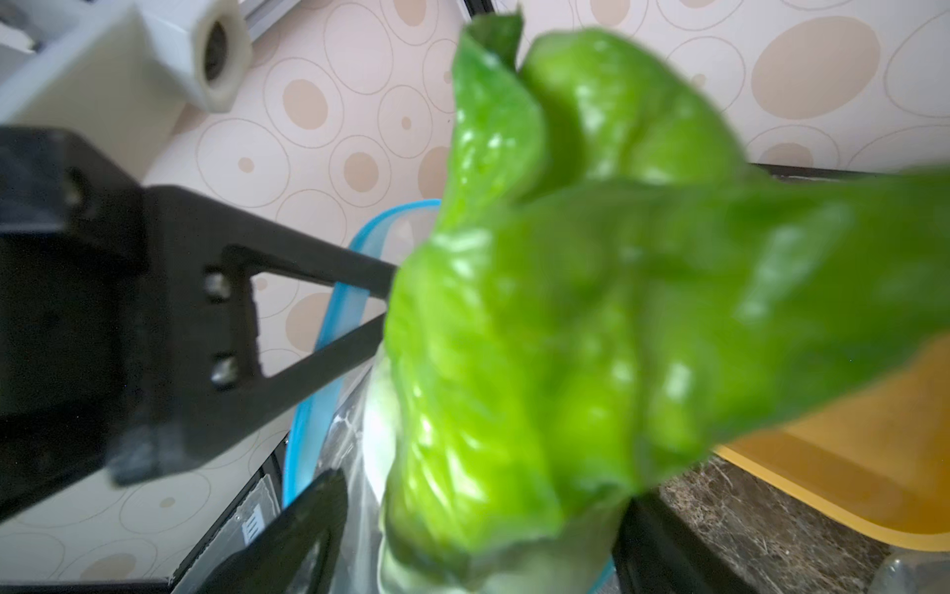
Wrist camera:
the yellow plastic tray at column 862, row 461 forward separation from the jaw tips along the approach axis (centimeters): 12
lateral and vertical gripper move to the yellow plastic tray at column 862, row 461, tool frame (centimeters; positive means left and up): -31, -14
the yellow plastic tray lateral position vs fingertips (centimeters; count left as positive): -31
